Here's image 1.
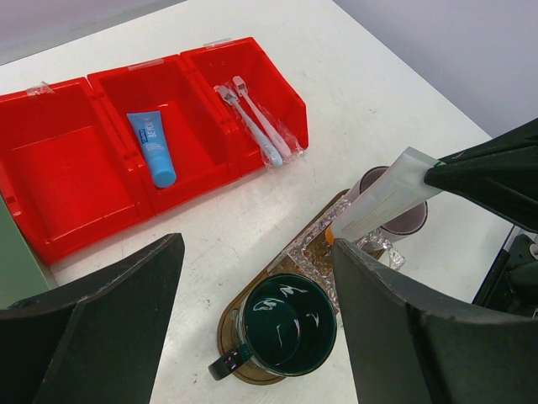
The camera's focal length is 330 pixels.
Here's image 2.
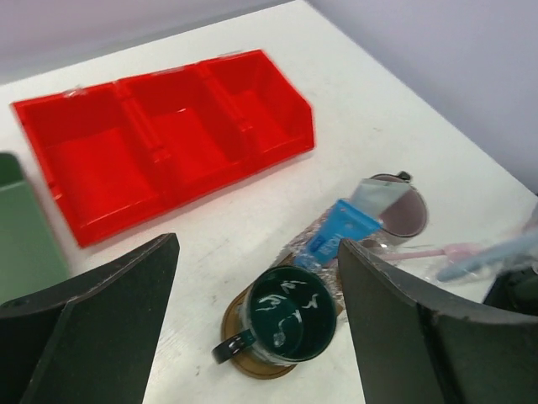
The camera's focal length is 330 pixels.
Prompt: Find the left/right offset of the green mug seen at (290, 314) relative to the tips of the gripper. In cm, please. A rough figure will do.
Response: right 3 centimetres

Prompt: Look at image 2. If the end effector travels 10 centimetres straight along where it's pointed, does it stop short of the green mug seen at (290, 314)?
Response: no

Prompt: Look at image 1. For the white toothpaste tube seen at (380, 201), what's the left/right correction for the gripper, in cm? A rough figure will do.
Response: right 10 centimetres

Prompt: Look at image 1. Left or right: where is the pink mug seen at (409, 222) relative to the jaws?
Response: right

